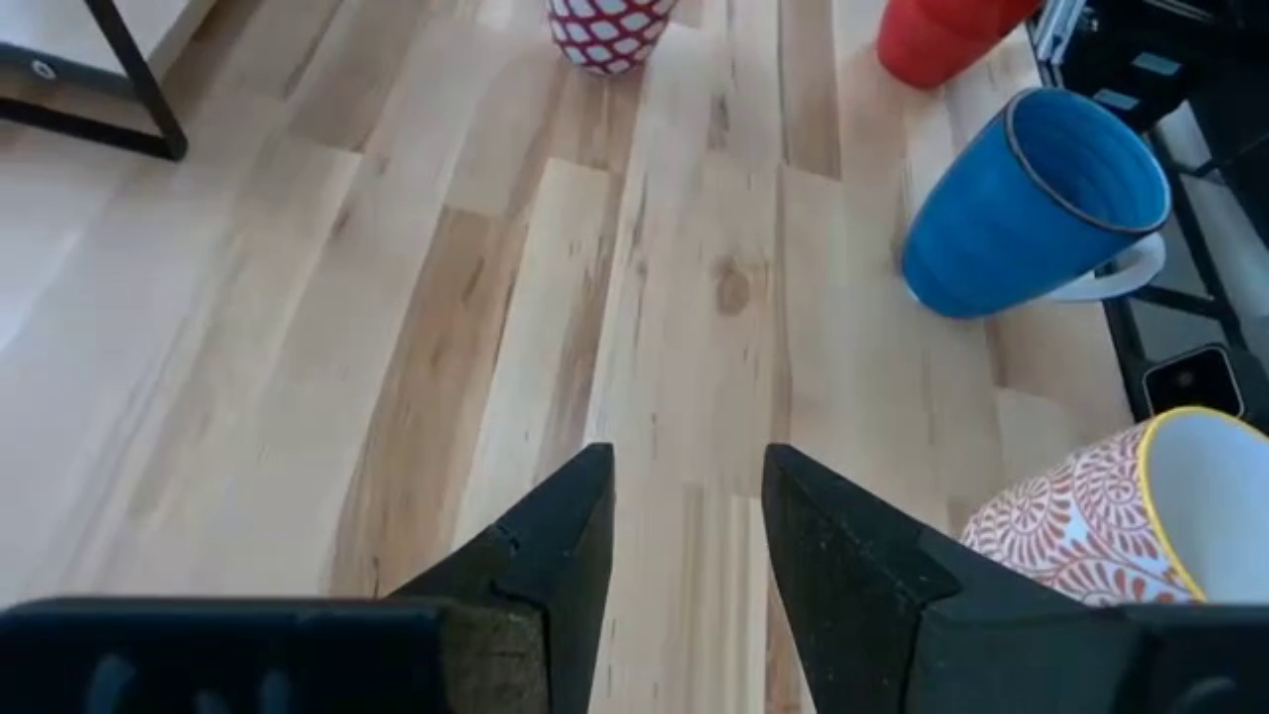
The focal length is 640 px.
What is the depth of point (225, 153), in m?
0.299
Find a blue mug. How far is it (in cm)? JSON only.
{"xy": [1051, 197], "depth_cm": 27.5}
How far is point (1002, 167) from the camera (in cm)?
29.0
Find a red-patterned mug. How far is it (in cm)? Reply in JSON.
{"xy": [1135, 526], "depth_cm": 21.1}
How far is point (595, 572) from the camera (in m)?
0.083
